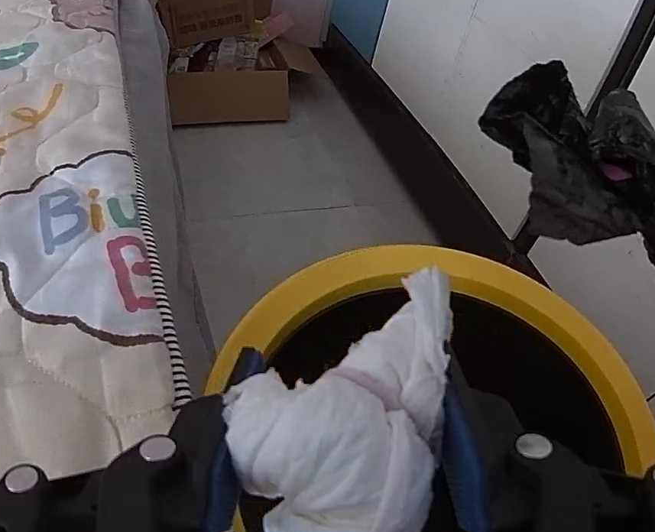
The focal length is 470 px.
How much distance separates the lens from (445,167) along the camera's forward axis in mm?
1040

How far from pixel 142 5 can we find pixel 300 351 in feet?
1.61

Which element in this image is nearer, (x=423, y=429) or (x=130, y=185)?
(x=423, y=429)

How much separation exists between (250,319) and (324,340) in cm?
6.2

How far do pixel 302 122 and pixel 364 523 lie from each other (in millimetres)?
1396

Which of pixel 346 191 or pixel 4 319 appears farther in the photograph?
pixel 346 191

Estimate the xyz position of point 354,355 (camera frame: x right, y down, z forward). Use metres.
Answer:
(0.006, 0.021, 0.107)

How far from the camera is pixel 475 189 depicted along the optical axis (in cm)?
95.9

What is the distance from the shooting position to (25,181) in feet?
0.78

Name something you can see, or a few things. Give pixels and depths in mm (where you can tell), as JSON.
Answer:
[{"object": "yellow-rimmed bin", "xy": [588, 320]}, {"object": "open cardboard box", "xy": [225, 68], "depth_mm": 1313}, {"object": "crumpled white tissue wad", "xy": [344, 450], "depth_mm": 85}]

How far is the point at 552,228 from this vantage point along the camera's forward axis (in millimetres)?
105

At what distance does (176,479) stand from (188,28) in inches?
53.37

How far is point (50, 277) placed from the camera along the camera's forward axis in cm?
20.2

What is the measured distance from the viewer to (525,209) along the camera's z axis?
832mm

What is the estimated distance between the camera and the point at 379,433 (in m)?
0.09

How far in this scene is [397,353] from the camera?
10.4cm

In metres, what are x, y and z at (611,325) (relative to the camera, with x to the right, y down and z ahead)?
(0.473, 0.104, 0.678)

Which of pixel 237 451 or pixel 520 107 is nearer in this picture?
pixel 237 451
